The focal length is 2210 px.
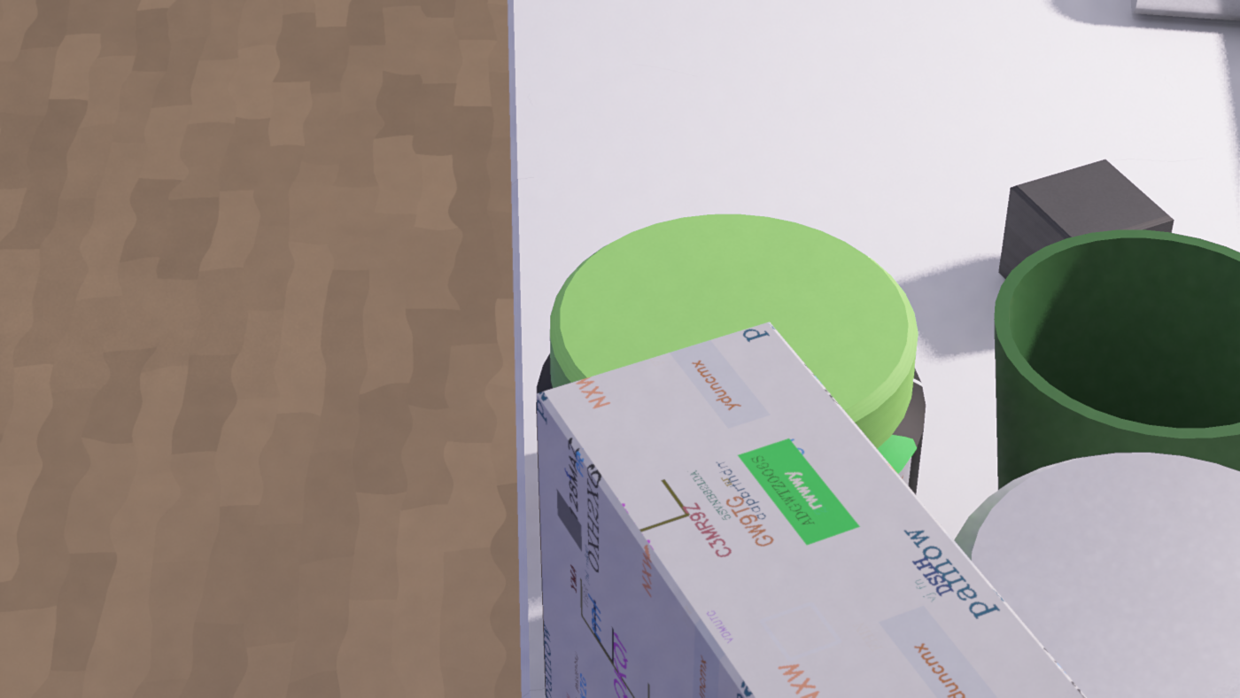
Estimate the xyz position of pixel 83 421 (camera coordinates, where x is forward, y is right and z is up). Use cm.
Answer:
(165.6, -40.2, -5.4)

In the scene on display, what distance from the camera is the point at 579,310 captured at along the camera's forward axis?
1.389ft

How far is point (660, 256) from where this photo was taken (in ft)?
1.432

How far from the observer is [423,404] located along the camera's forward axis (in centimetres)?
167.1

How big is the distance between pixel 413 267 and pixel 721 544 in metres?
1.526

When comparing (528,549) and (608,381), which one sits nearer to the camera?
(608,381)

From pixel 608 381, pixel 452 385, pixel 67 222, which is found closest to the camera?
pixel 608 381

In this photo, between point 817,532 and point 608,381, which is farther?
point 608,381

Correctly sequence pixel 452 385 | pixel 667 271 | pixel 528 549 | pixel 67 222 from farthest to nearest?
1. pixel 67 222
2. pixel 452 385
3. pixel 528 549
4. pixel 667 271

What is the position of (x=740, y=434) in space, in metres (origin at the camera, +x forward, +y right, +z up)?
(0.305, 0.017, -0.012)

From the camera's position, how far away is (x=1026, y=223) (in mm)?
588

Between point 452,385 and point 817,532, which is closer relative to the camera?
point 817,532

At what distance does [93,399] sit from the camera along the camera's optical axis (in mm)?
1675

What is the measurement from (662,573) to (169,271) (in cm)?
156.0

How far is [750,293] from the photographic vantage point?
16.83 inches

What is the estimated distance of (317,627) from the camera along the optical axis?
1.494 meters

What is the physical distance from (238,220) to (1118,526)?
153.6 cm

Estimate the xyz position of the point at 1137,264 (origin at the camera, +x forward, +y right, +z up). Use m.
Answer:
(0.488, 0.114, 0.019)

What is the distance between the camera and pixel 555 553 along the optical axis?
12.85 inches

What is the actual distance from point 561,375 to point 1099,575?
107 mm

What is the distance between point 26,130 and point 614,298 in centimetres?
162.6

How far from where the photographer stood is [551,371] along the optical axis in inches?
16.73

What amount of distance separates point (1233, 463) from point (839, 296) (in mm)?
88
